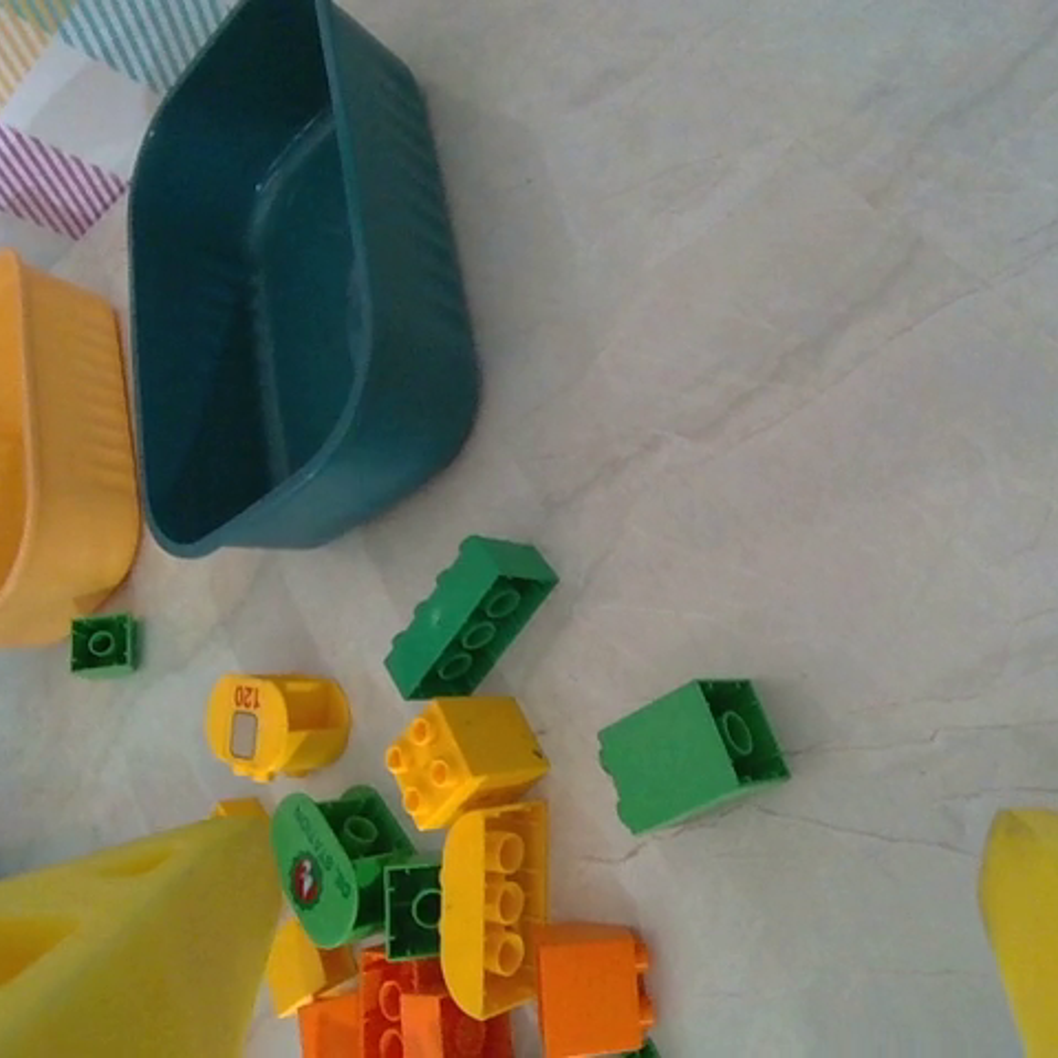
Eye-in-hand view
**Question:** If the picture were mirrored vertically, on which side of the green lego at (104, 644) would the yellow lego at (468, 754) show up, left or right?
**Answer:** right

**Question:** Turn the photo upside down with a half-turn. Is the yellow lego at (468, 754) then to the left or right of the green lego at (104, 644)?
**Answer:** left

**Question:** Suppose a sound pulse were emitted from the camera. Which would it hit sooner, the yellow lego at (468, 754) or the green lego at (104, 644)?
**Answer:** the yellow lego

